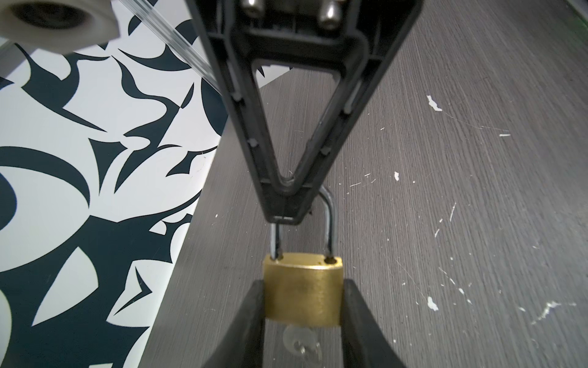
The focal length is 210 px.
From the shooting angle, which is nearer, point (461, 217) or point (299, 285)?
point (299, 285)

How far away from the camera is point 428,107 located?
0.290 meters

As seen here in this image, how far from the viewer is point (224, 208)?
47.0 cm

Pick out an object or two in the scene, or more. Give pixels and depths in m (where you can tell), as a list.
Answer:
- shackle (329,223)
- table (477,159): 0.229 m
- brass padlock (303,296): 0.088 m
- blurred key (300,344)

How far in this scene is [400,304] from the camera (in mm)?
211

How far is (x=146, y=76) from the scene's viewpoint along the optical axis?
0.552 meters

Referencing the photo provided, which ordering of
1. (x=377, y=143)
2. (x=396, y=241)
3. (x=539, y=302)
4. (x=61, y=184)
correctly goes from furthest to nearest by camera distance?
(x=61, y=184), (x=377, y=143), (x=396, y=241), (x=539, y=302)

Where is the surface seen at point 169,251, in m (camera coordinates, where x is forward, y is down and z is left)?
(0.516, 0.178, 0.334)

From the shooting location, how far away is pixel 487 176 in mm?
217

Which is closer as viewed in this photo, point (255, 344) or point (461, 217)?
point (255, 344)

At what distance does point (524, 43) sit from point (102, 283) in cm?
78.3

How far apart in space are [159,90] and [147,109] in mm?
69

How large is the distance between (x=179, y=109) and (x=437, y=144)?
65.7 centimetres

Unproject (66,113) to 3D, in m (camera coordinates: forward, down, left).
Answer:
(0.418, -0.119, 0.480)

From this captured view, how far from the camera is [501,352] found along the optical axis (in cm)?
16.2

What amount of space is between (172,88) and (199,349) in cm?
61.1

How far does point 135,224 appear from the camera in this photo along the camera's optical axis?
47.5 cm

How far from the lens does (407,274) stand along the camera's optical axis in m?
0.219
